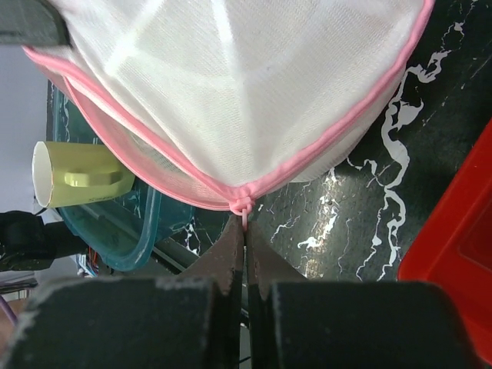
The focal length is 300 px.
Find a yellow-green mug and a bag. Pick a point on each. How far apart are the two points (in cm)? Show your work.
Yellow-green mug: at (72, 173), depth ≈ 35.1 cm
Bag: at (226, 100), depth ≈ 12.0 cm
Gap in the image plane ≈ 19.9 cm
Depth gap = 35.1 - 12.0 = 23.1 cm
Distance = √(gap in the image plane² + depth gap²) = √(19.9² + 23.1²) = 30.5 cm
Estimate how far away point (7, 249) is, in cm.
41.2
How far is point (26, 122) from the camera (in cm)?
68.2
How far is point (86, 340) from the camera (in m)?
0.030
